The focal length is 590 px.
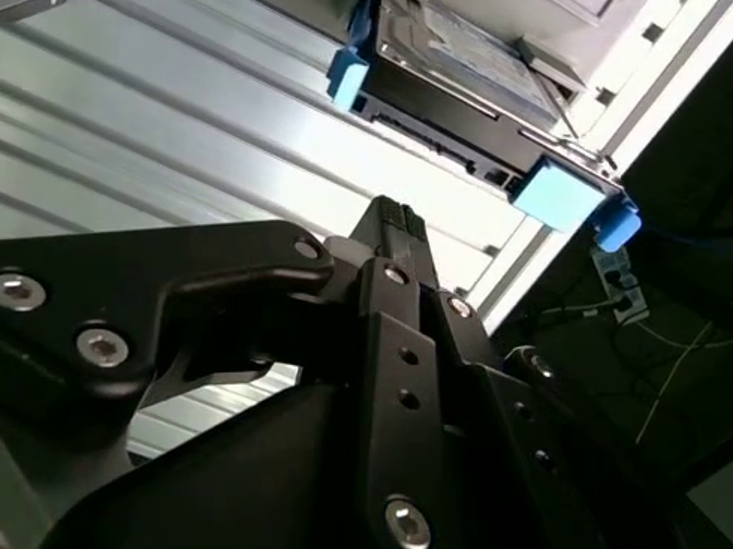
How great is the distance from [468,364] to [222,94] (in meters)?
0.30

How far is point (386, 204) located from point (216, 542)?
0.371 feet

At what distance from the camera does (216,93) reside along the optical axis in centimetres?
35.4

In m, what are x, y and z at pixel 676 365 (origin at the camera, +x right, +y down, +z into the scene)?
(0.799, 0.235, 1.524)

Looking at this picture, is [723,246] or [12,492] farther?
[723,246]

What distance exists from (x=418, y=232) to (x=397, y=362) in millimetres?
68

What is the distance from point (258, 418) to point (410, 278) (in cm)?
5.5

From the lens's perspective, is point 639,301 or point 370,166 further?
point 639,301

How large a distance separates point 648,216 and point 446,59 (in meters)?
1.23

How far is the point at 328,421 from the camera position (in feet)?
0.28

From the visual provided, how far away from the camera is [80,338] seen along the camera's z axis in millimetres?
70

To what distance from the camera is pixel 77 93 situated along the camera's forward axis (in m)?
0.36

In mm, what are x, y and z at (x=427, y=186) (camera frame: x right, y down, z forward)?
(39, -57, 383)

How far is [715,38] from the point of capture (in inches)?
12.88

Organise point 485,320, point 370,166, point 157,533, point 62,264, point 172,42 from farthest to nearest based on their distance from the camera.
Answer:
point 485,320 > point 370,166 > point 172,42 > point 62,264 > point 157,533

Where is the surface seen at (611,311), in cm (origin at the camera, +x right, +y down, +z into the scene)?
(59.2, 9.1, 143.8)

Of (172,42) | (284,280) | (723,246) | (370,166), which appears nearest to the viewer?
(284,280)

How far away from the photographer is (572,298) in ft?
4.70

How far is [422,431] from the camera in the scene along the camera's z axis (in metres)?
0.08

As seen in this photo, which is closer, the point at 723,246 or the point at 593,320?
the point at 723,246

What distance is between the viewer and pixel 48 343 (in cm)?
6.7

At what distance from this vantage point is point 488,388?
3.87 inches

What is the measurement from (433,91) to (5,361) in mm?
158
